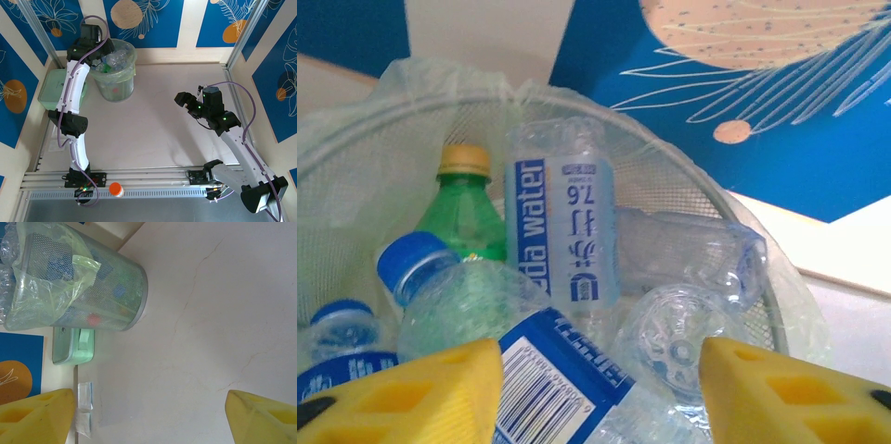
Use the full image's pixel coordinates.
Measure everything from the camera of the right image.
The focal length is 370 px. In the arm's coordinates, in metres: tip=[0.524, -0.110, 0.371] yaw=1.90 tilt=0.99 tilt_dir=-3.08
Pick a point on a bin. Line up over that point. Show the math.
Bin: at (673, 189)
Going straight down, the gripper lands at: (557, 372)
Error right in the picture ~ 0.075 m
Error up in the picture ~ 0.109 m
Picture right, in the arm's axes = (cos(yaw), sin(yaw)) = (cos(1.90), sin(1.90)) = (-0.323, 0.946)
Picture up, in the arm's axes = (-sin(yaw), cos(yaw)) = (-0.946, -0.323)
Move = error right * picture right + error up * picture up = 0.075 * (-0.323, 0.946) + 0.109 * (-0.946, -0.323) = (-0.127, 0.036) m
Goal = tip + move = (0.524, -0.110) + (-0.127, 0.036) = (0.397, -0.074) m
Distance to move = sqrt((-0.127)**2 + 0.036**2) = 0.132 m
Lined up already (within 0.02 m)? 0.132 >= 0.02, so no
